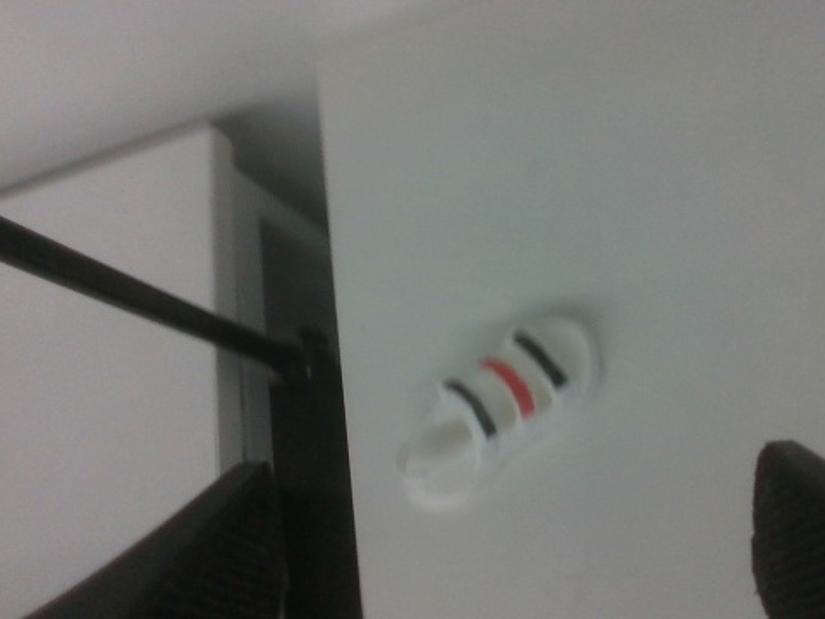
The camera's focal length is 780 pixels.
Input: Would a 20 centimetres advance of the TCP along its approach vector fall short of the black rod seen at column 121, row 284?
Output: Yes
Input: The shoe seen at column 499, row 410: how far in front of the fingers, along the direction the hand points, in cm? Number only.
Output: 23.9
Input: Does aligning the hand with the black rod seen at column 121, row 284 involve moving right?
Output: No
